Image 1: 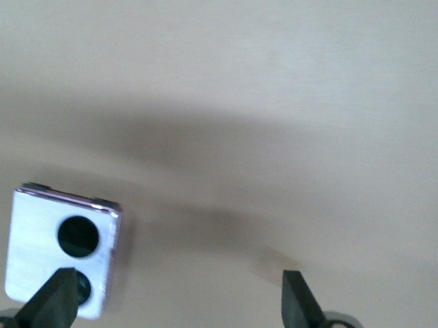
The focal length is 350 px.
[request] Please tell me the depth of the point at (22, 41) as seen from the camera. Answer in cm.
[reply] About 23.2 cm from the camera.
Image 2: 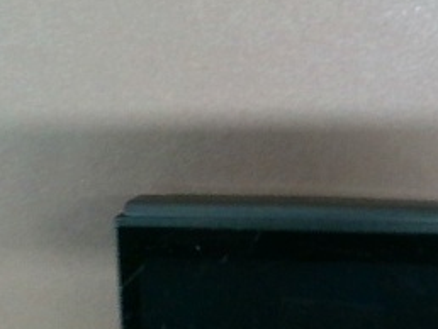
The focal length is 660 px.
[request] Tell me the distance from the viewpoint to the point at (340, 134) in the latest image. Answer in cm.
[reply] It's roughly 14.4 cm from the lens.
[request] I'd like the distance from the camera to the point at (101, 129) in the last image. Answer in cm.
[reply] 15.9 cm or so.
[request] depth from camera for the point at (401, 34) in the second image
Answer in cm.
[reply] Depth: 13.8 cm.
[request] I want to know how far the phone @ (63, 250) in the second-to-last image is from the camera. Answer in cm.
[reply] Estimated at 24.3 cm.
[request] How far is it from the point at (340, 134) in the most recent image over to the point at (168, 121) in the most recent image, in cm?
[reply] I get 3.9 cm.
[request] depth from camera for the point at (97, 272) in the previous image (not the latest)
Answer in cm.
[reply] Roughly 24.5 cm from the viewpoint.
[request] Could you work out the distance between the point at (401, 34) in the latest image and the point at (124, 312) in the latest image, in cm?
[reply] Roughly 8.3 cm in a straight line.
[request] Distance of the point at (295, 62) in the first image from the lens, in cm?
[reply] Looks like 22.6 cm.
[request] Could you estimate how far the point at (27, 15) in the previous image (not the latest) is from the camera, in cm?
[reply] Close to 22.9 cm.
